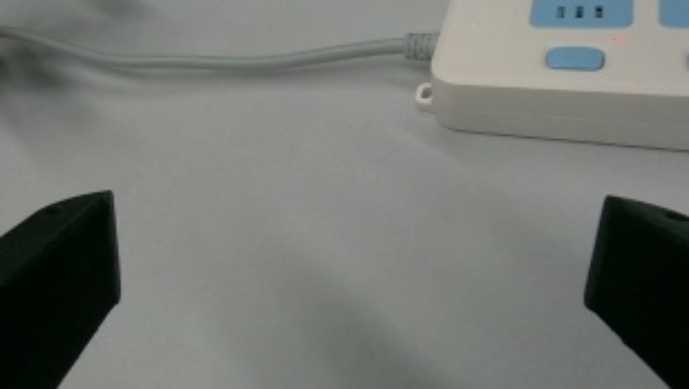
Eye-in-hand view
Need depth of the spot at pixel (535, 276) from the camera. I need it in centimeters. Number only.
16.6
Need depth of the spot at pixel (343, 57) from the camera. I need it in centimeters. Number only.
23.5
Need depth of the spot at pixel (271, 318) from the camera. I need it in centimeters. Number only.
17.9
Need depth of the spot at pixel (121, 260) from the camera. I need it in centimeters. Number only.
20.9
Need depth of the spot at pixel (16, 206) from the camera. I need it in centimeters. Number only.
24.4
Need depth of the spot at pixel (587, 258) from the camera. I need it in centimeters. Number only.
16.6
